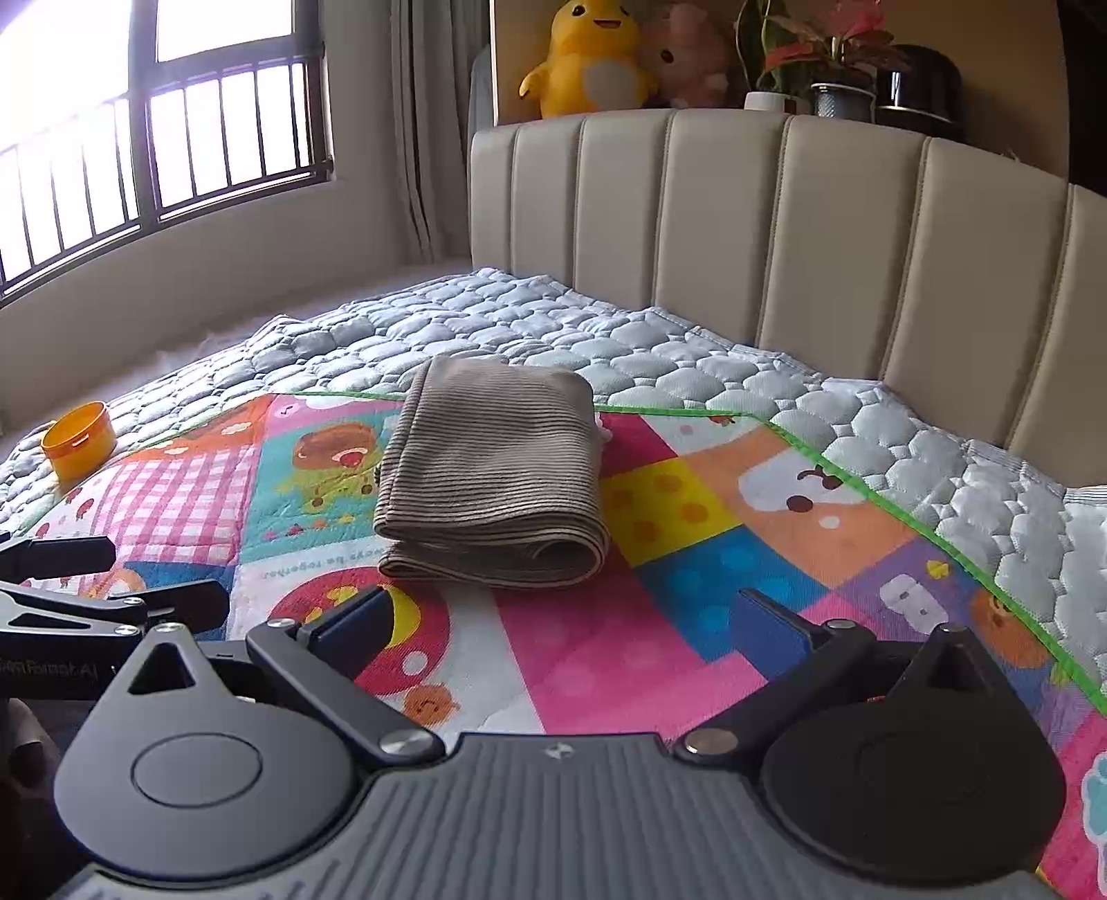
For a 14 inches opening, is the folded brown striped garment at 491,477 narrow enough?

Yes

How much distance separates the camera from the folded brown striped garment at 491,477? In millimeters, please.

Approximately 348 millimeters

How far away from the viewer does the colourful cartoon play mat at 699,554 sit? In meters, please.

Approximately 0.351 meters

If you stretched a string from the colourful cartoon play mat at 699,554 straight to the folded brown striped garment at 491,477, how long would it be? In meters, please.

Approximately 0.154 meters

